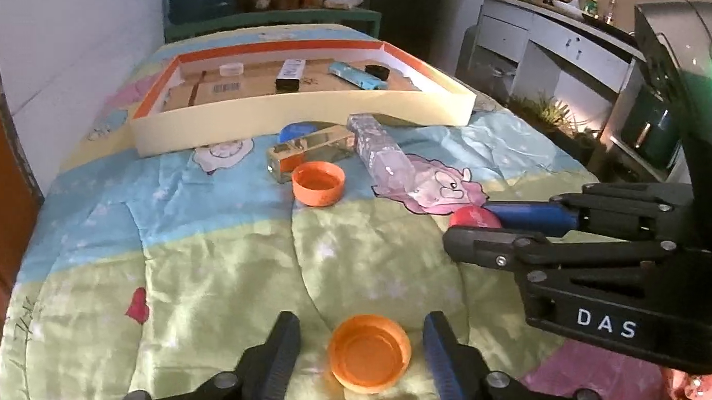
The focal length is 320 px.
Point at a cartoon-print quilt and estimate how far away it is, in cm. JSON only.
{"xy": [202, 269], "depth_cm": 13.8}
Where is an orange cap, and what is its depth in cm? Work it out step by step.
Position in the image: (369, 352)
Endpoints: (329, 340), (407, 368)
Size in pixels = √((407 − 329)² + (368 − 340)²) = 83 px
Physical size ≈ 3.0 cm
Distance = focal length × physical size ÷ size in pixels = 320 × 3.0 ÷ 83 = 11.6 cm
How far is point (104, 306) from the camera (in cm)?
11.2
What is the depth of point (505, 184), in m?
0.22
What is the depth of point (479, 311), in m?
0.14
